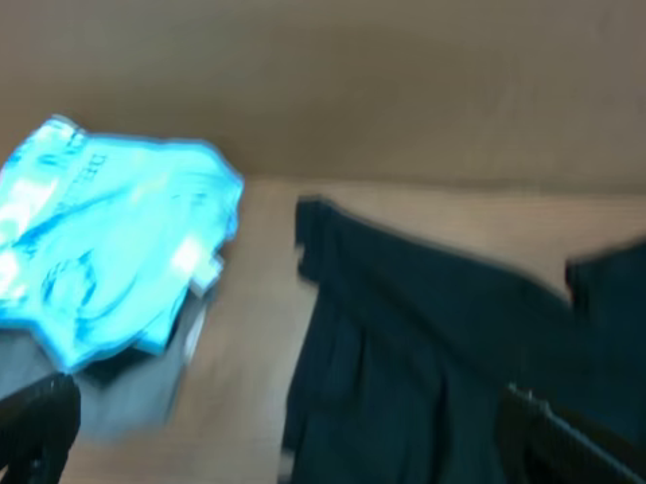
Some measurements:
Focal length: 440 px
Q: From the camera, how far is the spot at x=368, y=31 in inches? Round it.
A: About 15in
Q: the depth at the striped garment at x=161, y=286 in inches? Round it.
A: Not in view
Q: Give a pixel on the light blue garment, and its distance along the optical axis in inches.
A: x=94, y=256, 14in
